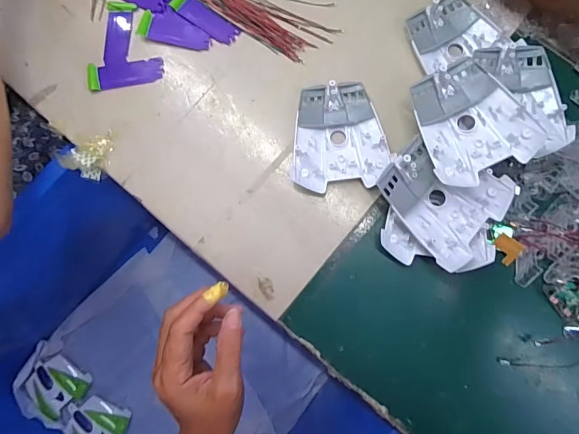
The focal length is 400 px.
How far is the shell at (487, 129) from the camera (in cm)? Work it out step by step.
Endpoints: (427, 77), (476, 186)
Actual size ≈ 10.9 cm
Size in the image = √((476 - 427)² + (186 - 77)²) = 120 px
Depth = focal length × actual size / size in the image = 400 × 10.9 / 120 = 36.3 cm
